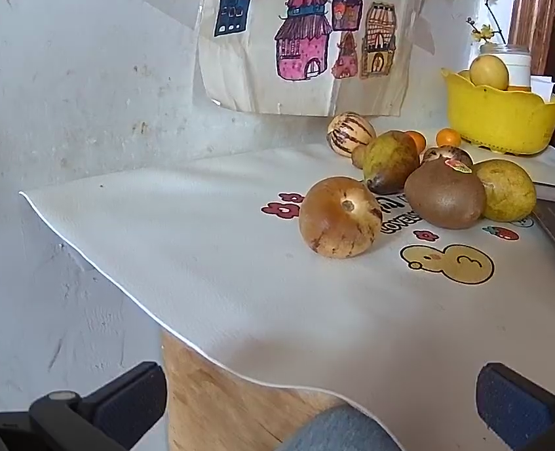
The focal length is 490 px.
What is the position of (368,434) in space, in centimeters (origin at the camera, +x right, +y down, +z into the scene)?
(3.3, 7.8, 16.6)

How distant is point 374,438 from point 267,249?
15.4cm

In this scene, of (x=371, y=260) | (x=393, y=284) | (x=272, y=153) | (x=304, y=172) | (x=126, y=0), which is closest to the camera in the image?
(x=393, y=284)

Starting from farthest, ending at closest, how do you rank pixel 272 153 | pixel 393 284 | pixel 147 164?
1. pixel 272 153
2. pixel 147 164
3. pixel 393 284

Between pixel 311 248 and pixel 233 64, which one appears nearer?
pixel 311 248

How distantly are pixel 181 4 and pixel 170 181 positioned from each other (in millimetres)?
155

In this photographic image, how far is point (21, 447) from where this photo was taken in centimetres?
8.1

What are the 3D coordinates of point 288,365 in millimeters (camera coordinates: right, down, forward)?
(4, 59, 198)

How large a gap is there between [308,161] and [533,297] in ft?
0.910

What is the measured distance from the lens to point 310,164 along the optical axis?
1.578 feet

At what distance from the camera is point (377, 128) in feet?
2.162

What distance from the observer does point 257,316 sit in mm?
231

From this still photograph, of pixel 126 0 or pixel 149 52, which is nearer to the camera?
pixel 126 0

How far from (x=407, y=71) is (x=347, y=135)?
23.3 centimetres

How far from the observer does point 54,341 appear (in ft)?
1.310

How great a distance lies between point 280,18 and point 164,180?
0.210 metres

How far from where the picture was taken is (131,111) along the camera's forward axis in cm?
39.1

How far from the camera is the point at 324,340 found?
0.217 metres

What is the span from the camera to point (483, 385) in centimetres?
12.3

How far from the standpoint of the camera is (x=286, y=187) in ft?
1.348

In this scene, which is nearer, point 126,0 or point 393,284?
point 393,284

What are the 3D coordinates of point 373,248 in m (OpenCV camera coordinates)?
(0.063, 0.015, 0.315)

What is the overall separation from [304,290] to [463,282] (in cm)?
10.3
